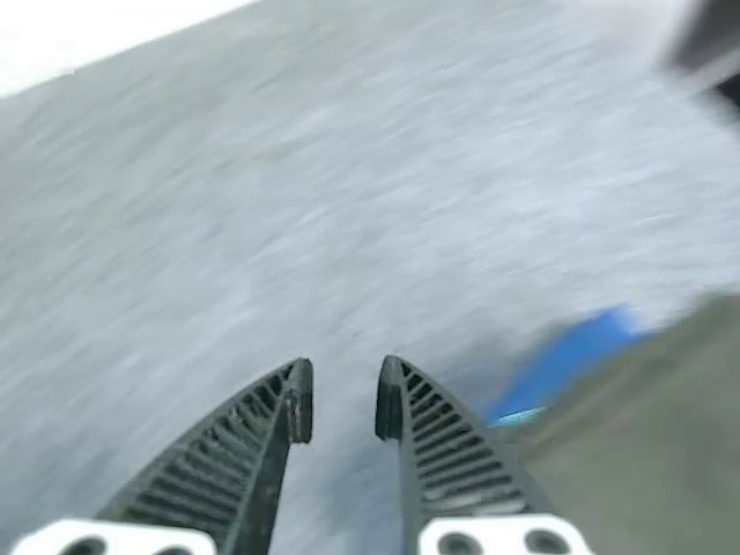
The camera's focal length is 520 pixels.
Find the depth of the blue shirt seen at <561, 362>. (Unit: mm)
309 millimetres
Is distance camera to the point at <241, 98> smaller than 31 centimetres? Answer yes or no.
No
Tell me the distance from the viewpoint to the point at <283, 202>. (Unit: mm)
363 millimetres
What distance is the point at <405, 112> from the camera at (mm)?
402 millimetres
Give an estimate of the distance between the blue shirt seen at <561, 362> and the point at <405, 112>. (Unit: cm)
21.8 centimetres
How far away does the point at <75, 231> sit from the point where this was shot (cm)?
35.3 centimetres
